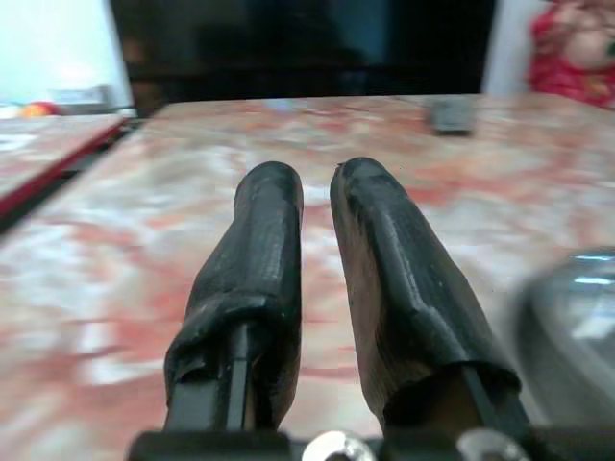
farthest of the spot at pixel (137, 208) and the spot at pixel (183, 257) = The spot at pixel (137, 208)
depth diff the spot at pixel (159, 225) - the spot at pixel (373, 215) = 318 mm
dist the spot at pixel (159, 225) to the spot at pixel (259, 107) = 544 mm
the spot at pixel (101, 216) depth estimate = 410 mm
the spot at pixel (578, 328) z distance from camera = 187 mm
the spot at pixel (259, 107) distance from viewpoint = 863 mm
